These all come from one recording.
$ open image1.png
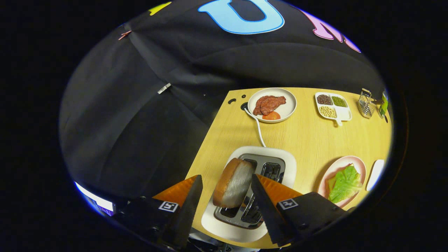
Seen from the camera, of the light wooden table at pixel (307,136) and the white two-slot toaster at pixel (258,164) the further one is the light wooden table.
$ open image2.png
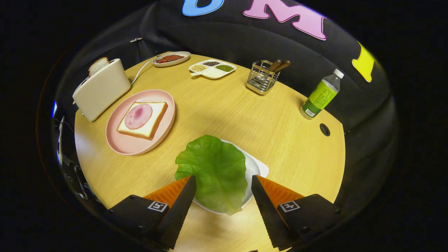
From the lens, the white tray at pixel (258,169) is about nineteen centimetres away.
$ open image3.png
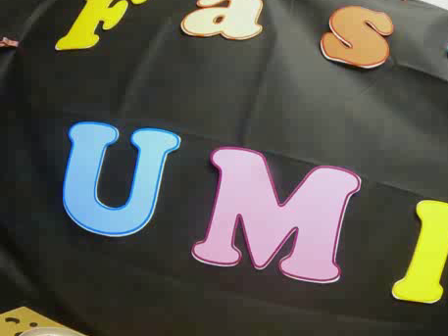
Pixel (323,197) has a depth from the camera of sixty-eight centimetres.
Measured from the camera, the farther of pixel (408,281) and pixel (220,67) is pixel (220,67).
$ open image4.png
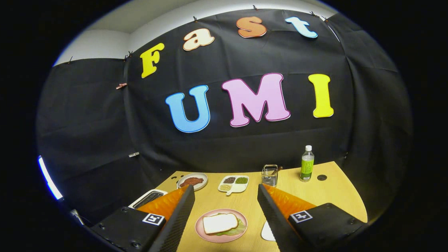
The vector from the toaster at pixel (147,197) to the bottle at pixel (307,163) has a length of seventy centimetres.
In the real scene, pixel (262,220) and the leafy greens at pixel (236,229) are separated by eleven centimetres, point to point.
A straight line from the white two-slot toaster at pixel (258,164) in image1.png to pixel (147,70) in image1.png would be eighty-three centimetres long.
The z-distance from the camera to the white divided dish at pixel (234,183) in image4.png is sixty-four centimetres.
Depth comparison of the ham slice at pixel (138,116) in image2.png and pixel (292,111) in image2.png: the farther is pixel (292,111) in image2.png.
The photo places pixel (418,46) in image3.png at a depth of sixty-nine centimetres.
